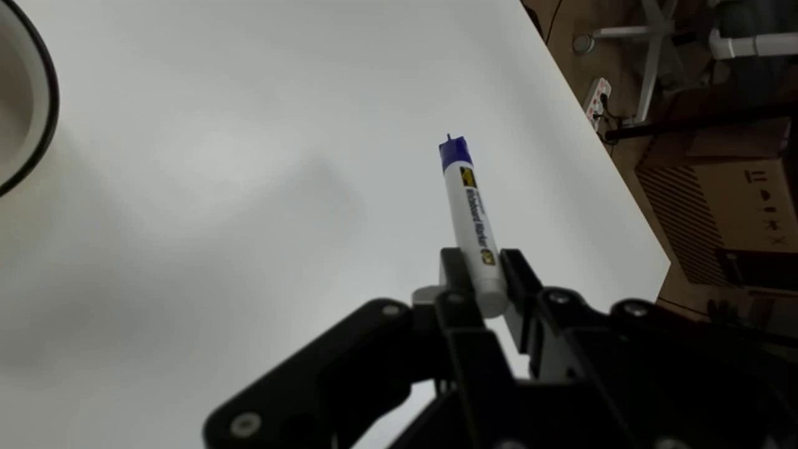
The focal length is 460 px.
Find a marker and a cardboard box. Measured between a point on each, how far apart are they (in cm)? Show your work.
Marker: at (472, 218), depth ≈ 17.5 cm
Cardboard box: at (742, 218), depth ≈ 181.9 cm
Offset across the image ≈ 132.7 cm
Depth offset = 181.9 - 17.5 = 164.4 cm
Straight-line distance = sqrt(offset across the image^2 + depth offset^2) = sqrt(132.7^2 + 164.4^2) = 211.3 cm
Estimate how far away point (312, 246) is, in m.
0.320
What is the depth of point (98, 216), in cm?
24.7
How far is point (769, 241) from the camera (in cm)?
183.3
